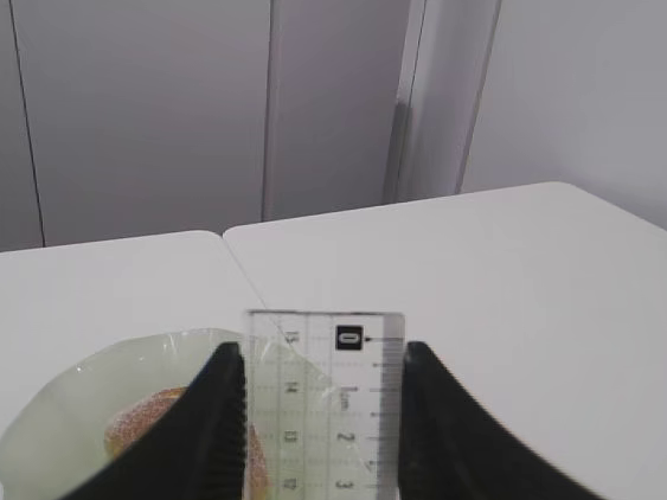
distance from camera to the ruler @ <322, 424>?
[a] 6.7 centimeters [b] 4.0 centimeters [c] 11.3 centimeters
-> c
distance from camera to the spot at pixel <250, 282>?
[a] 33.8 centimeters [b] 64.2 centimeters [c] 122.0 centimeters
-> b
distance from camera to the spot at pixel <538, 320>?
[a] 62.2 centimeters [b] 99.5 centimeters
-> a
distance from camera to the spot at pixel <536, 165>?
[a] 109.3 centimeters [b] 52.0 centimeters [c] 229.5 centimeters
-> a
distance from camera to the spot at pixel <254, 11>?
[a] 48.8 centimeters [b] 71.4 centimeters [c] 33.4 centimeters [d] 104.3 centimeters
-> d
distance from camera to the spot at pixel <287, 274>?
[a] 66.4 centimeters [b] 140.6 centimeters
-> a
